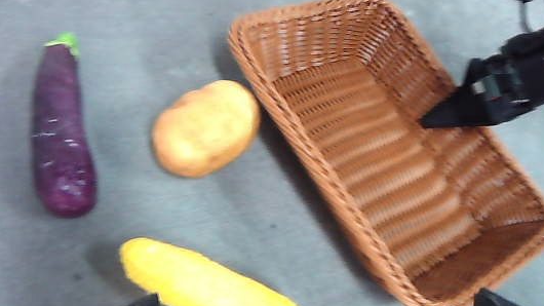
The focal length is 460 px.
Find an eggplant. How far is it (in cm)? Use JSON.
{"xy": [62, 128], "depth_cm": 32.5}
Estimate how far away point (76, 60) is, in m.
0.382
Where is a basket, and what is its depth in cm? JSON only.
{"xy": [393, 150], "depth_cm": 47.3}
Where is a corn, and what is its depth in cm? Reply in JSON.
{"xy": [212, 298], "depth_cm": 30.7}
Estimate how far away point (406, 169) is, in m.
0.465
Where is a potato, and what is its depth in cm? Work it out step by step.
Position in the image: (204, 126)
Edges: (156, 160), (255, 98)
Size in the image = √((255 − 156)² + (160 − 98)²) = 117 px
Physical size ≈ 9.4 cm
Distance from the camera = focal length × physical size ÷ size in the image = 460 × 9.4 ÷ 117 = 37.0 cm
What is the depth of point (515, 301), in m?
0.446
